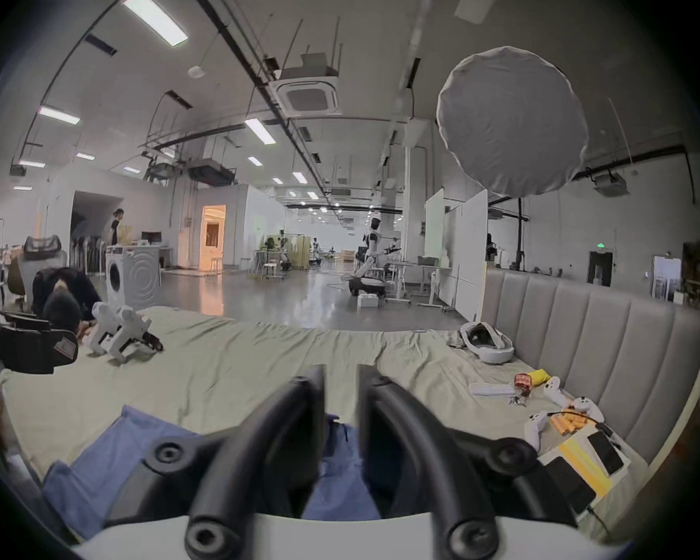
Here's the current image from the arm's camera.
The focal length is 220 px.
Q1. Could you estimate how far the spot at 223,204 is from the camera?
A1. About 632.0 centimetres

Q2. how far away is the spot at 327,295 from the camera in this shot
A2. About 432.9 centimetres

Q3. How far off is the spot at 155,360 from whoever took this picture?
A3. About 51.4 centimetres

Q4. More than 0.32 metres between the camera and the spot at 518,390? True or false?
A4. True

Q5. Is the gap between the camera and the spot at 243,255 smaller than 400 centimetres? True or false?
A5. False

